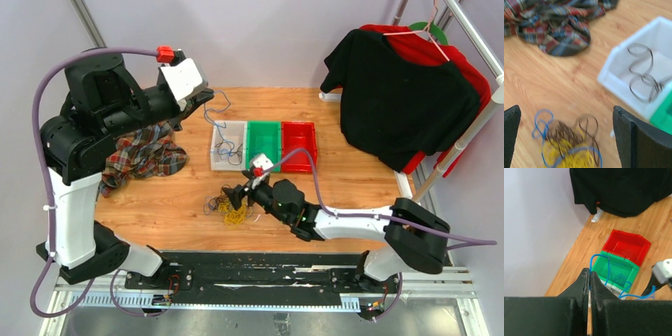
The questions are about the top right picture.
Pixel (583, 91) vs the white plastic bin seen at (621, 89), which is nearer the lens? The white plastic bin seen at (621, 89).
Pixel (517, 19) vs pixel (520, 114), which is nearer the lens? Pixel (520, 114).
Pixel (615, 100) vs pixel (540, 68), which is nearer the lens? Pixel (615, 100).
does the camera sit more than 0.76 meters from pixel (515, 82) No.
